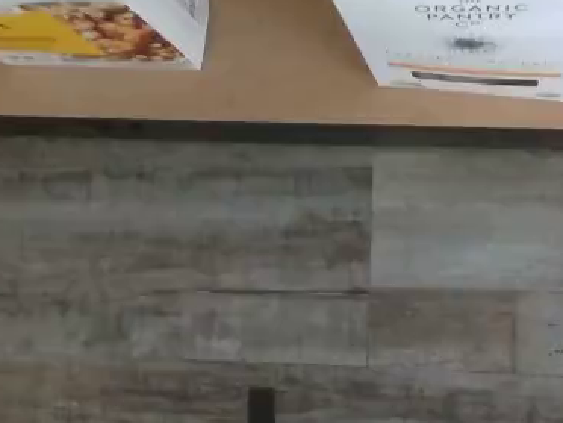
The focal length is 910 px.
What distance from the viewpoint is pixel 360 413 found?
60.7 cm

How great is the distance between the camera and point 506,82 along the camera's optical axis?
0.50 m

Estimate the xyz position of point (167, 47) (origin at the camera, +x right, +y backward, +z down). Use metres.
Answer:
(-0.066, -0.529, -0.094)

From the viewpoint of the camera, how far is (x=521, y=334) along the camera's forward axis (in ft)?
1.93

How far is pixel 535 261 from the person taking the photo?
23.30 inches

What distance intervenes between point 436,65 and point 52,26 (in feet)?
0.67

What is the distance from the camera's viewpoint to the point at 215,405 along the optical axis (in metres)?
0.63

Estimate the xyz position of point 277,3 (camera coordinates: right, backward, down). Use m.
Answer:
(-0.002, -0.573, -0.131)

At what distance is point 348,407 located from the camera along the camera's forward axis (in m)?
0.61

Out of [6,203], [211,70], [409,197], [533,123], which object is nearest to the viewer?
[533,123]

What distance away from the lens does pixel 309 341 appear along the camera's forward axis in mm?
620

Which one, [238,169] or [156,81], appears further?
[238,169]

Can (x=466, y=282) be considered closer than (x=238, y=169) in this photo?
Yes

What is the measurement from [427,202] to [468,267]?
0.05 m

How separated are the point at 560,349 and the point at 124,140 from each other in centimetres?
33.4

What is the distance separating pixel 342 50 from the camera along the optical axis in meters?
0.56

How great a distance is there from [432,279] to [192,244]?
0.554ft

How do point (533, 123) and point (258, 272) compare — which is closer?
point (533, 123)

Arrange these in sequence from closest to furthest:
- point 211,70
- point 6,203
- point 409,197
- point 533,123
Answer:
point 533,123 < point 211,70 < point 409,197 < point 6,203

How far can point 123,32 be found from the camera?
50.0 cm

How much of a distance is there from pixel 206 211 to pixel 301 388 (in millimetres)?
139

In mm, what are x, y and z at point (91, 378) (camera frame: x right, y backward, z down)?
(-131, -652, 115)

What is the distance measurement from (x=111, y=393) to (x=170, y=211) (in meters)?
0.13
